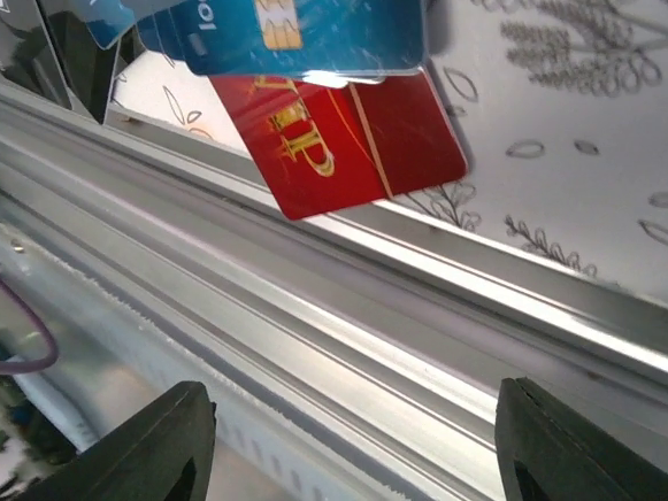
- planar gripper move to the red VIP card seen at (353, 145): left 0.00m, then up 0.05m
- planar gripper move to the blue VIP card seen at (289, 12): left 0.01m, then up 0.07m
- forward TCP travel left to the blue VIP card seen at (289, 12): 0.02m
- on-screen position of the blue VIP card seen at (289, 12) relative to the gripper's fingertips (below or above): above
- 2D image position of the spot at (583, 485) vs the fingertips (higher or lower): lower
